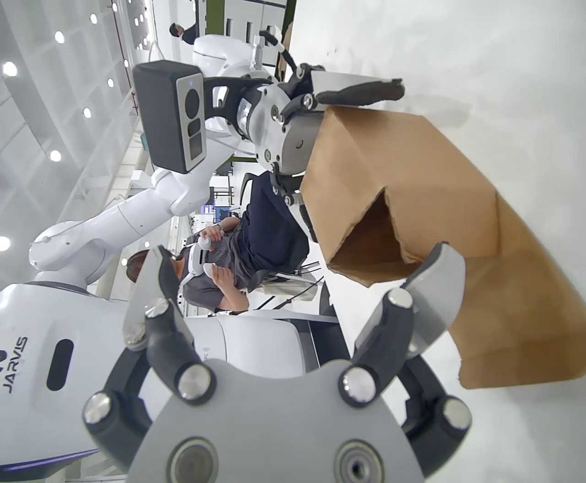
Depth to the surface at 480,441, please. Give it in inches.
4.9 inches
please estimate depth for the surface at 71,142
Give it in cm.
432.1 centimetres
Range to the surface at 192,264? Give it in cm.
102.7 centimetres
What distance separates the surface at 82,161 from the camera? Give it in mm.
4673 millimetres
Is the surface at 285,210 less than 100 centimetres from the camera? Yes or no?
yes
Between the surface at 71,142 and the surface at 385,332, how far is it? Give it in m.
6.556 metres
